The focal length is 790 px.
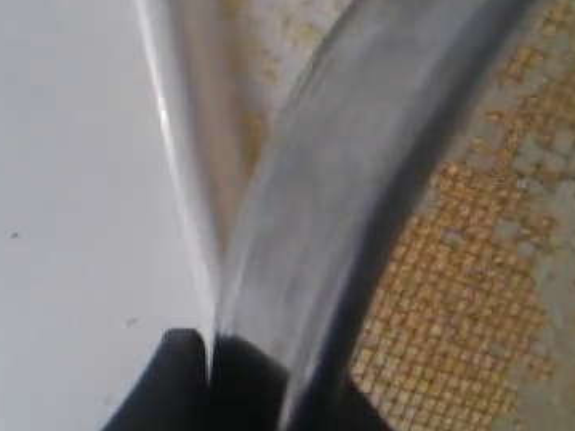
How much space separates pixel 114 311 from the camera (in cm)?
19.1

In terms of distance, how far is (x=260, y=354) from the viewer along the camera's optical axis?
0.091 m

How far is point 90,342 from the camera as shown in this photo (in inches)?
7.52

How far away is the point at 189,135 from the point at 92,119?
23 millimetres

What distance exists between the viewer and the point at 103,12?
17.1 centimetres

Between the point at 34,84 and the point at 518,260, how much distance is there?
0.107 meters

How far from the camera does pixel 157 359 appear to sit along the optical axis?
0.105m

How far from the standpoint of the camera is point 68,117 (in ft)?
0.574

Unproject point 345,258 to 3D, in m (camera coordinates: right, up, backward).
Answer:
(0.006, -0.004, -0.078)

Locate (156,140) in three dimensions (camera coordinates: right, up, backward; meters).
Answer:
(-0.031, 0.018, -0.184)

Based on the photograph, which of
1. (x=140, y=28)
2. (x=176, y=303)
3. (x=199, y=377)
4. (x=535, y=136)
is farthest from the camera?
(x=176, y=303)

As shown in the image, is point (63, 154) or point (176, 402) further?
point (63, 154)

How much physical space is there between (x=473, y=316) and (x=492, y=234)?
0.014m

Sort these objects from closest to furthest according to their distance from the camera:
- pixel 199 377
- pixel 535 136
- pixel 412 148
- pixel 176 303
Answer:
1. pixel 412 148
2. pixel 199 377
3. pixel 535 136
4. pixel 176 303

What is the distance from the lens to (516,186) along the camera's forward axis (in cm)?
13.0

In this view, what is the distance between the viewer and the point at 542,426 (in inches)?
5.51

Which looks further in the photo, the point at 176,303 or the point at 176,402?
the point at 176,303

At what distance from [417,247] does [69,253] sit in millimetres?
90

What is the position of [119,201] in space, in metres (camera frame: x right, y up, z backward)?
(-0.040, 0.003, -0.185)

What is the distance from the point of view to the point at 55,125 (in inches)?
6.87

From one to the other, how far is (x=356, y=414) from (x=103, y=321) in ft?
0.369

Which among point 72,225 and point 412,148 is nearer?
point 412,148
